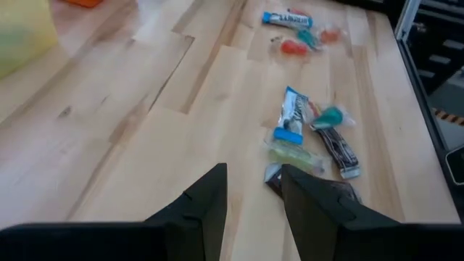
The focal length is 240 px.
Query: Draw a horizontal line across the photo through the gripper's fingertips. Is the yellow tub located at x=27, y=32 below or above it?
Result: above
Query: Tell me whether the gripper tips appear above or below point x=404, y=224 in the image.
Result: above
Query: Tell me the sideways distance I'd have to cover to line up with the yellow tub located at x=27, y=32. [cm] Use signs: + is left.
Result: +26.0
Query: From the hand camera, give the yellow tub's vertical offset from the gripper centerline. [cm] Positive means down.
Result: -7.3
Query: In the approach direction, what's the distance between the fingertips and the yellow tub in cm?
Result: 20.8
